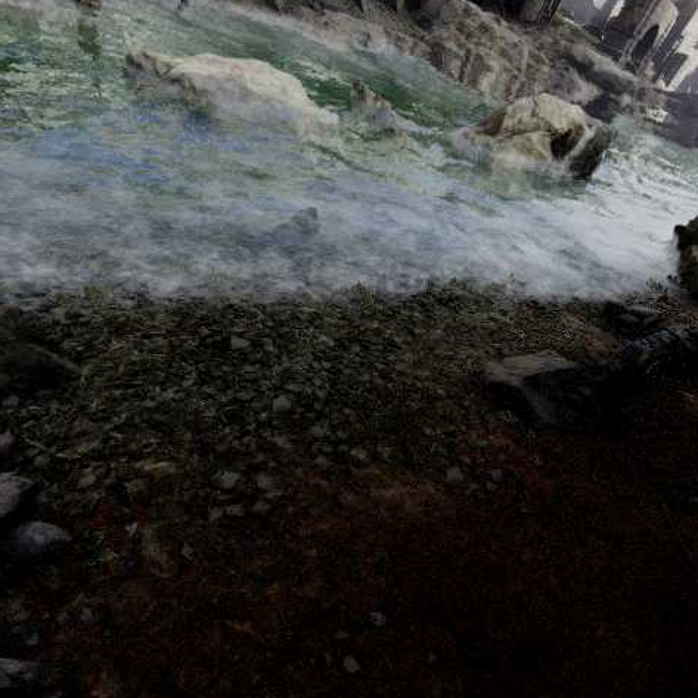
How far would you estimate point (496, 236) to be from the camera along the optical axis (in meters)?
14.8

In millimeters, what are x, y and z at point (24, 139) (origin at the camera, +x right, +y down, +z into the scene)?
(-7754, -4975, 11447)

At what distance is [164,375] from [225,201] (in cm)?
738

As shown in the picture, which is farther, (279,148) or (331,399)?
(279,148)

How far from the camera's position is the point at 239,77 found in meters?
15.3

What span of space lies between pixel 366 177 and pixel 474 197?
15.2 feet

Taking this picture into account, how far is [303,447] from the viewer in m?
4.79

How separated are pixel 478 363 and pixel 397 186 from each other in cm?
1128

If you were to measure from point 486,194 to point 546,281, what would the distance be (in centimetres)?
853

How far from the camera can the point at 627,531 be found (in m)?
4.47

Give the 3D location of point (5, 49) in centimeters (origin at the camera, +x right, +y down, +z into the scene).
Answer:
(-1102, -956, 1545)

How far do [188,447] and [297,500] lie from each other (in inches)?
48.4

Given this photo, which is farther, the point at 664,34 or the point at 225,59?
the point at 664,34

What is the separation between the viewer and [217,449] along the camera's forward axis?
14.9 feet

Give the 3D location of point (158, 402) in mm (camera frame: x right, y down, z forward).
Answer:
(-2050, 583, 5069)

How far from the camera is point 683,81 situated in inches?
2473

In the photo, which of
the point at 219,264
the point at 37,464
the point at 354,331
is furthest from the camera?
the point at 219,264

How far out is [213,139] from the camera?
14.4 m

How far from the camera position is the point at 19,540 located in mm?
3388

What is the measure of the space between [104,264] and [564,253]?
12.5 meters

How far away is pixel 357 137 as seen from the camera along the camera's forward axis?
18.8 metres

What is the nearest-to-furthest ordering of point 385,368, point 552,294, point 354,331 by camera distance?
point 385,368, point 354,331, point 552,294

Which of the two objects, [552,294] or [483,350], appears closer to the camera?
[483,350]
